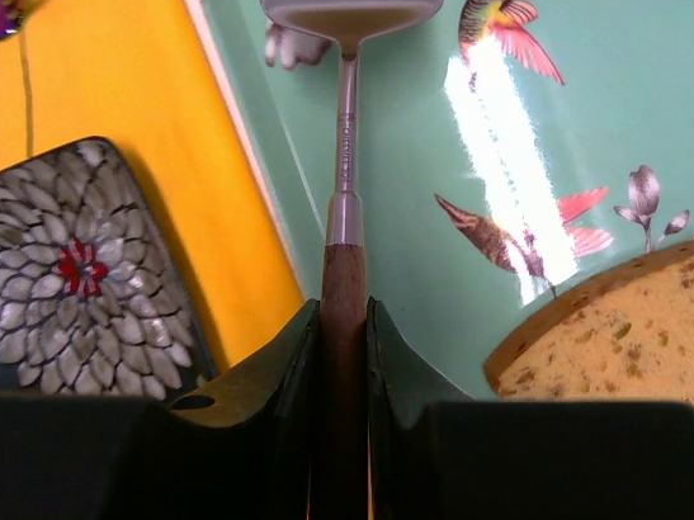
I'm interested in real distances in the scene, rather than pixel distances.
Operator: From the point at (22, 5), how far is the point at (36, 130)?
Robot: around 5.6 centimetres
Operator: What's the depth to the point at (439, 203)?
Robot: around 20.9 centimetres
Operator: Which is closer to where the photo was taken from, the point at (22, 5) or the point at (662, 175)?
Robot: the point at (662, 175)
Operator: Check whether the distance from the camera to the point at (36, 130) is below 9.9 centimetres. Reply YES or NO.
Robot: NO
Operator: What is the true 3D distance from the point at (119, 23) to the point at (542, 261)?
Robot: around 21.2 centimetres
Operator: Could you estimate how far the point at (542, 261) is from the camera?
Robot: around 20.3 centimetres
